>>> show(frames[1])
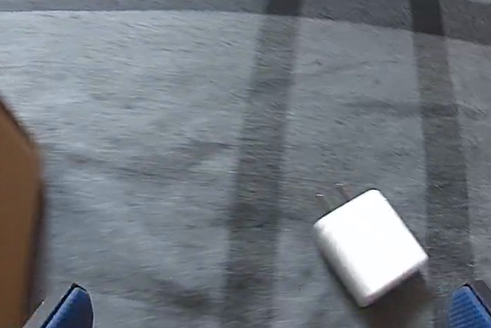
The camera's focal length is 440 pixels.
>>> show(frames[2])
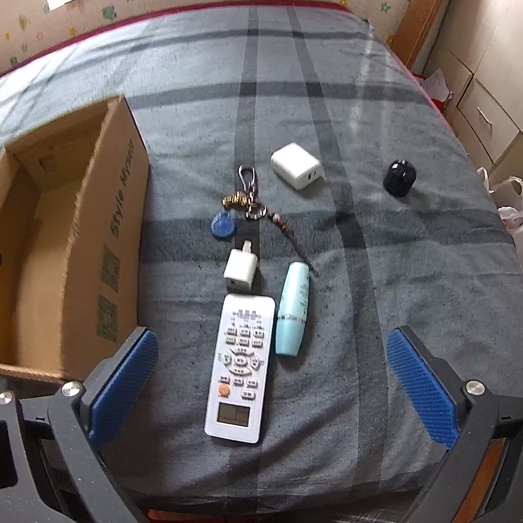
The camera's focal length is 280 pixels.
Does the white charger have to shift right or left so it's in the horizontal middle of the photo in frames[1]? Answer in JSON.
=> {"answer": "left"}
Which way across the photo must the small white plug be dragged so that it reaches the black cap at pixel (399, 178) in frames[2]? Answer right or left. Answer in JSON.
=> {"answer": "right"}
